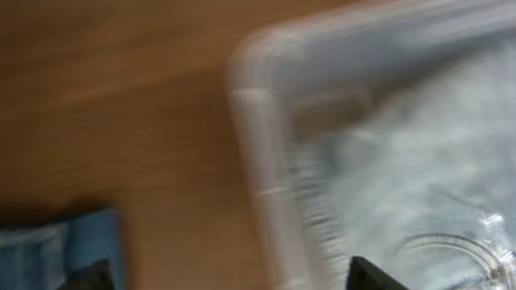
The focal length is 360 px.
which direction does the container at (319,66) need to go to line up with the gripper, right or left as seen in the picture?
left
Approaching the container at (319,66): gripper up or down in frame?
up
